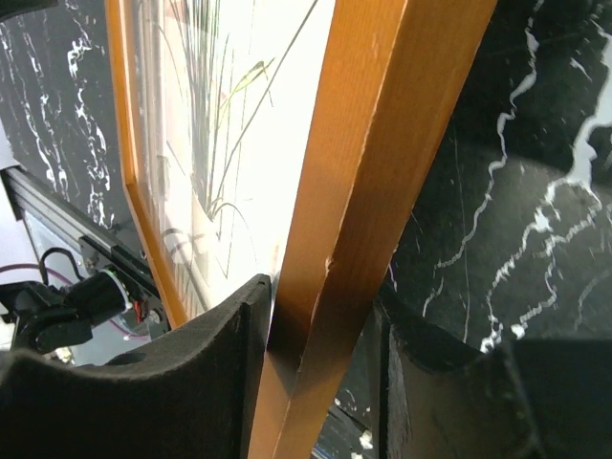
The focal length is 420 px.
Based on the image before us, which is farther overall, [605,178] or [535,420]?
[605,178]

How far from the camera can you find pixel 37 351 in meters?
0.473

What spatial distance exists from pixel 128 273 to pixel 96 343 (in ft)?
0.986

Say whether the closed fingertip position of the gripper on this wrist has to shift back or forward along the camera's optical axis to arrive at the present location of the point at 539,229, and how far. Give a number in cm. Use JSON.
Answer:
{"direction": "forward", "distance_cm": 5.2}

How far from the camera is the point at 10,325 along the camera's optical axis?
0.447 metres

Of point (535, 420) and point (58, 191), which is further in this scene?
point (58, 191)

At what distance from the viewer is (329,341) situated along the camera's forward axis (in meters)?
0.125

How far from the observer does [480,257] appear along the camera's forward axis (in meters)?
0.228

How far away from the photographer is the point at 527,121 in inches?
7.33

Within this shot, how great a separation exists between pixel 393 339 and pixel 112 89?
406 millimetres

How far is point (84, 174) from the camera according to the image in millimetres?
521

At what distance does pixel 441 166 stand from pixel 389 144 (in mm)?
144

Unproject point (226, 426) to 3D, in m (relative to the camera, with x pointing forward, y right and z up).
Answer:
(0.087, -0.017, -0.041)

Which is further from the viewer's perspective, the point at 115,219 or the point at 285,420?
the point at 115,219

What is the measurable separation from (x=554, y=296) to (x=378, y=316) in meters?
0.157

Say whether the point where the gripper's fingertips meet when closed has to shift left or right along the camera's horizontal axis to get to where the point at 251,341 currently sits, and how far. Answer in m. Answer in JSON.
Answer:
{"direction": "left", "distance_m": 0.018}

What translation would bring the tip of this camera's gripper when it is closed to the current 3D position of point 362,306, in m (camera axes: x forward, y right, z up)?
(-0.029, 0.014, -0.003)

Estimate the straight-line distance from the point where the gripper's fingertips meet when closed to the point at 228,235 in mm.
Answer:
75

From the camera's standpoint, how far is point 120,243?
0.540 meters

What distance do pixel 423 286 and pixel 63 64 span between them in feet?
1.396

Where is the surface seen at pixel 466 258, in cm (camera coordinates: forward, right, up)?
(23.4, 9.3, -1.7)

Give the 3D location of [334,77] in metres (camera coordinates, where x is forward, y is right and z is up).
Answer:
(0.093, 0.006, 0.034)

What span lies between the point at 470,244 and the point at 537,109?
8.0cm

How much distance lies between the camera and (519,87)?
0.600 ft

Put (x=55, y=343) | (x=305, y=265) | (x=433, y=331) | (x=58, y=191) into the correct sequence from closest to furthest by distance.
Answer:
(x=433, y=331), (x=305, y=265), (x=55, y=343), (x=58, y=191)

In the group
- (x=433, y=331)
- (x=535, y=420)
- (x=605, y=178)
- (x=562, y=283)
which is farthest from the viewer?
(x=562, y=283)

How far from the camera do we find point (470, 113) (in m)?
0.201
